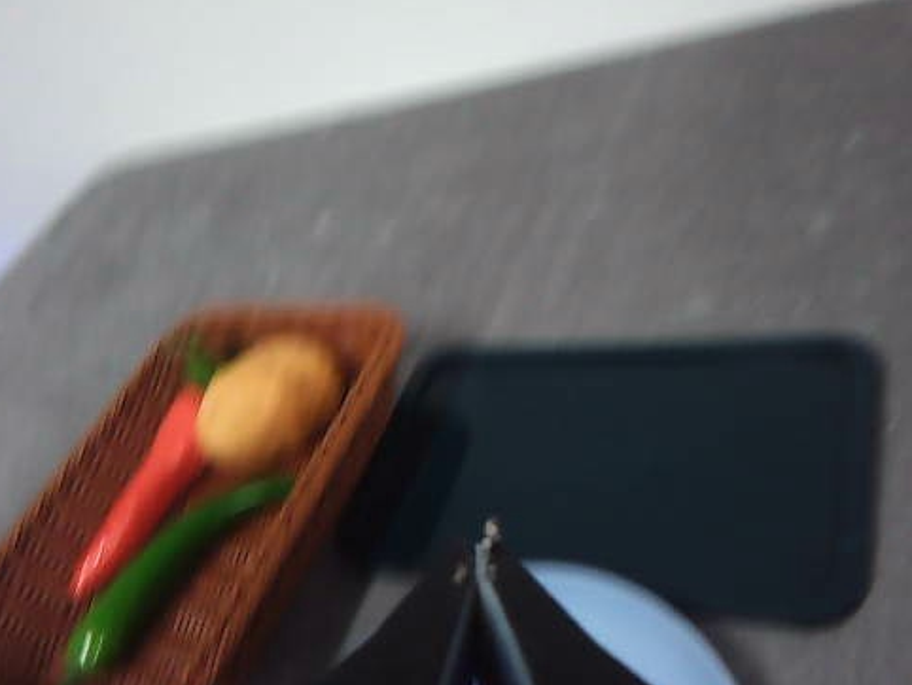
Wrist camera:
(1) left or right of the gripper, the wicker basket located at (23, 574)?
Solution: Hmm, left.
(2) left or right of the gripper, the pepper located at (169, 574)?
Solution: Hmm, left.
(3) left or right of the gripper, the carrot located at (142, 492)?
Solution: Hmm, left.
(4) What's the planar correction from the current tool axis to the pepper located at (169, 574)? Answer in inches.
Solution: The sideways and vertical offset from the gripper's axis to the pepper located at (169, 574) is 6.6 in left and 7.4 in down.
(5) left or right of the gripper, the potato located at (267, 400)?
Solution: Hmm, left.
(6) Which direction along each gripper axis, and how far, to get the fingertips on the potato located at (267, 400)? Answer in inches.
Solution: The fingertips will meet the potato located at (267, 400) after a gripper-frame move of 4.6 in left, 4.1 in down and 13.2 in forward.
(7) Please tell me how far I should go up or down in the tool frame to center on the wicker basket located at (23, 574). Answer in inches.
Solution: The gripper should go 7.7 in down.
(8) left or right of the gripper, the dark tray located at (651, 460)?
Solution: Hmm, right.
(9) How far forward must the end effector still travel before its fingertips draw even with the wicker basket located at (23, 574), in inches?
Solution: About 11.9 in.
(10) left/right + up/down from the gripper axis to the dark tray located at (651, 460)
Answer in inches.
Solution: You'd move 3.5 in right and 4.5 in down.
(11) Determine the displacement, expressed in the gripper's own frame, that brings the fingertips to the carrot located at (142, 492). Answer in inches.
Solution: Move the gripper 7.8 in left, 6.5 in down and 13.4 in forward.
